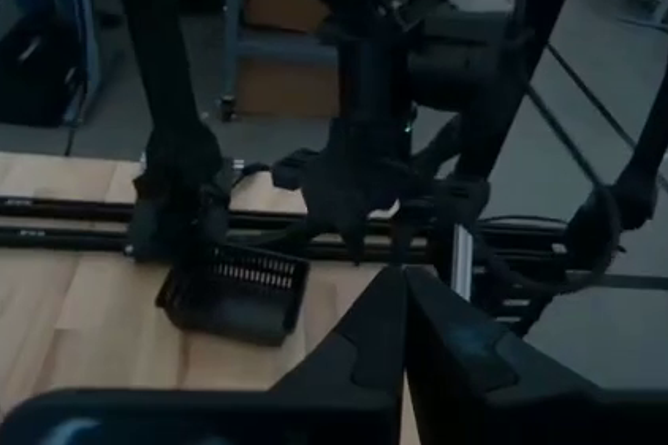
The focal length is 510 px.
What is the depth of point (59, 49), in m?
2.31
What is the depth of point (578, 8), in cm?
493.9
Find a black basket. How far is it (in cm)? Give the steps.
Position in the image: (233, 290)
Edge pixels: (167, 279), (299, 304)
Size in the image = sqrt((299 - 167)^2 + (304 - 279)^2) = 134 px
Physical size: about 15.9 cm
Depth = focal length * physical size / size in the image = 510 * 15.9 / 134 = 60.5 cm
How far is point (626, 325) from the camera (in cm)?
193.8
